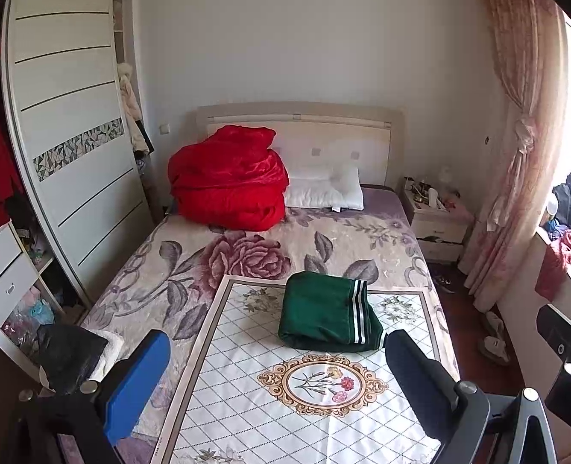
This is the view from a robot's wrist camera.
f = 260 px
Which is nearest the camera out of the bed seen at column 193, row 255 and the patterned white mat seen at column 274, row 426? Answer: patterned white mat
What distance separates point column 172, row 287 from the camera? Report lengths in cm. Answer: 93.1
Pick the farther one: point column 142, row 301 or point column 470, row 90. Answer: point column 470, row 90
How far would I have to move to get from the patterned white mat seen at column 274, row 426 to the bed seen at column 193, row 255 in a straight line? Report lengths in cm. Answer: 80.9
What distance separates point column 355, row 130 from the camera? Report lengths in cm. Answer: 225.9
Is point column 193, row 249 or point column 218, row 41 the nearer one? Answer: point column 193, row 249
